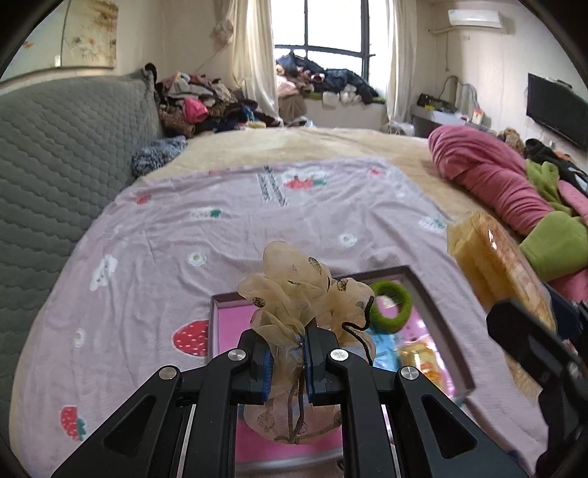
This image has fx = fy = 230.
the spot at pixel [319, 235] camera depth (cm): 42.1
the spot at pixel [304, 322] distance from lens (cm): 9.3
distance camera to the spot at pixel [261, 187] (cm): 58.1
far object the spot at pixel [186, 84] vs the spot at pixel [268, 69]: spot at pixel [268, 69]
the spot at pixel [353, 270] z-depth (cm): 35.8
spatial distance the spot at pixel [186, 84] to the spot at pixel [319, 235] (cm): 169.6
distance from camera to the spot at pixel [378, 67] (cm): 211.4
